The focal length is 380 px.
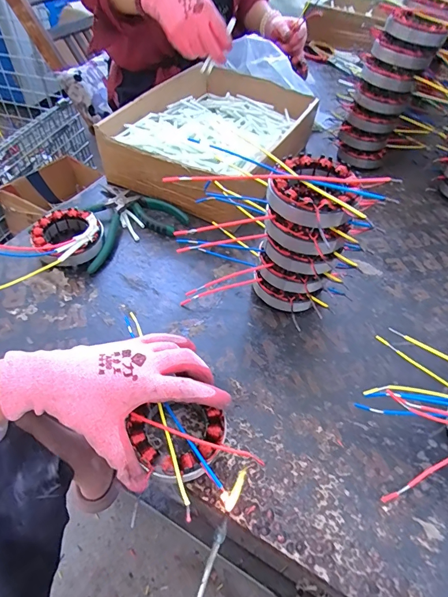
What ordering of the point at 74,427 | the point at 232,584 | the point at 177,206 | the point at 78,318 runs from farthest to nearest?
the point at 232,584 → the point at 177,206 → the point at 78,318 → the point at 74,427

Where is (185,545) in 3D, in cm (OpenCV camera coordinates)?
(-8.0, 50.5, 77.1)

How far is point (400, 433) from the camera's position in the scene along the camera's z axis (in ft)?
1.216

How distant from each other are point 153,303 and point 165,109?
1.248 ft

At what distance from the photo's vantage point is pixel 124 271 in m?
0.487

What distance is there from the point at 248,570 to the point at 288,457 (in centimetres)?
40.7

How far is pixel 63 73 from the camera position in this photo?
38.37 inches

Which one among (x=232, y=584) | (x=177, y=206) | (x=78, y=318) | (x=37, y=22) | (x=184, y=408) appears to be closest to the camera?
(x=184, y=408)

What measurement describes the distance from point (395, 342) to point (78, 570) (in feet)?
2.428

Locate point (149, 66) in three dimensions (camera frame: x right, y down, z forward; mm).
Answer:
(-186, -581, 945)

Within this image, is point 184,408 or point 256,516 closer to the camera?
point 256,516

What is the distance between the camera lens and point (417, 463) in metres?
0.353

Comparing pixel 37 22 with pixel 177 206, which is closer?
pixel 177 206

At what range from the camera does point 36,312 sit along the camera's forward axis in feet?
1.431

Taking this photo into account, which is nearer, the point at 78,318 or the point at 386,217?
the point at 78,318

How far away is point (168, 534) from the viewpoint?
0.780 m

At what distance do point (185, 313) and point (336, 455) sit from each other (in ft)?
0.724

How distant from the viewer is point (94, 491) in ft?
2.093

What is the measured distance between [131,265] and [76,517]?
2.008 feet

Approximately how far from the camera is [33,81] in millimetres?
1203

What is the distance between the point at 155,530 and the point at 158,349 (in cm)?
63.1

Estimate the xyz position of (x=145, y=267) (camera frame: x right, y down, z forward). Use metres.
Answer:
(-0.102, -0.041, 0.493)

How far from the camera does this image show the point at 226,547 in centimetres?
63.5
